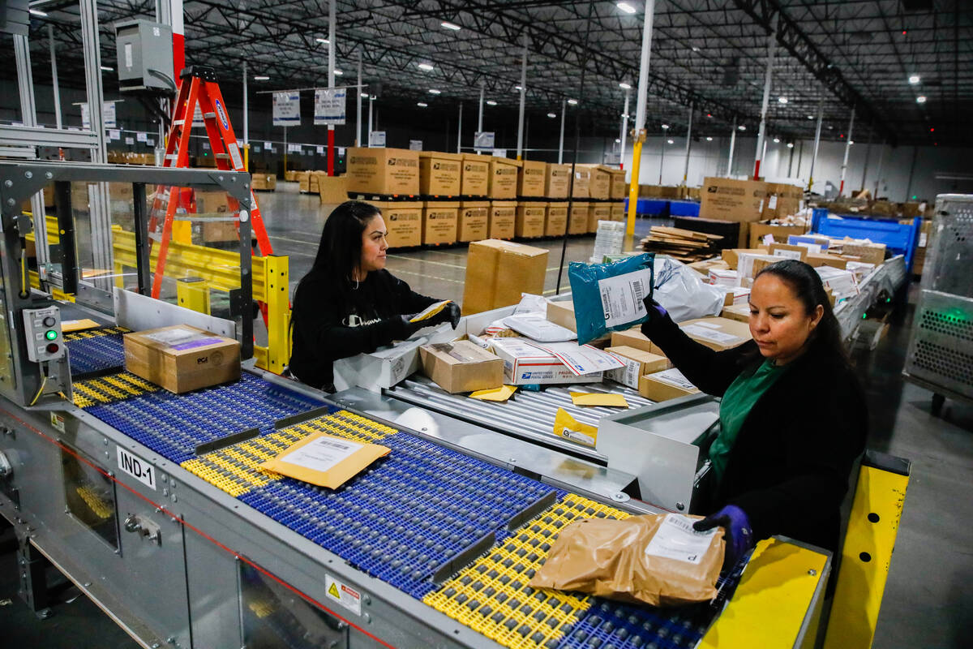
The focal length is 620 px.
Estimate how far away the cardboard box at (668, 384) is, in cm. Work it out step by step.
Opposite edges: (640, 394), (690, 381)
True span: about 21.3 cm
Span in the image = sqrt((690 - 640)^2 + (394 - 381)^2) = 52 px
Depth = focal length * true span / span in the image = 620 * 21.3 / 52 = 254.0 cm
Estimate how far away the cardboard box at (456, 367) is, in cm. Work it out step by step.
Opposite edges: (423, 372), (503, 361)
True span: about 32.5 cm
Span in the image = sqrt((503 - 423)^2 + (372 - 361)^2) = 81 px
Depth = focal length * true span / span in the image = 620 * 32.5 / 81 = 248.8 cm
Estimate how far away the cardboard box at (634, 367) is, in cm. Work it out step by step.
Opposite edges: (605, 348), (671, 367)
True span: about 30.2 cm
Span in the image = sqrt((671 - 605)^2 + (367 - 348)^2) = 69 px
Depth = focal length * true span / span in the image = 620 * 30.2 / 69 = 271.4 cm
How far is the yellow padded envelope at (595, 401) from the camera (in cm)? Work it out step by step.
Opposite edges: (571, 398), (626, 401)
True span: about 22.1 cm
Span in the image = sqrt((626 - 571)^2 + (401 - 398)^2) = 55 px
Depth = focal length * true span / span in the image = 620 * 22.1 / 55 = 249.1 cm
